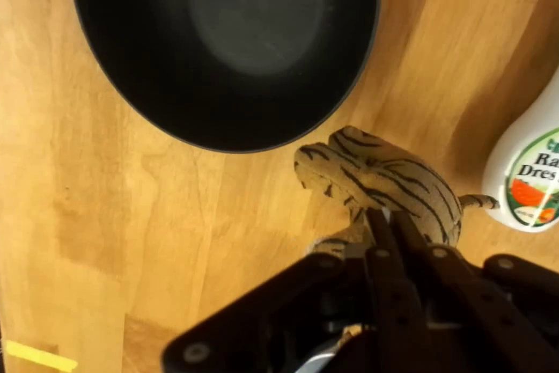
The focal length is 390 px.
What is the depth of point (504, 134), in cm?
26.9
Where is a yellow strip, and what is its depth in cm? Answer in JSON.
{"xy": [16, 349], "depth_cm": 47.0}
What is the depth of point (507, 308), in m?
0.093
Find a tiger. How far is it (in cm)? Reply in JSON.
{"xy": [364, 172], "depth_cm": 20.1}
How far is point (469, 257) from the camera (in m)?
0.331
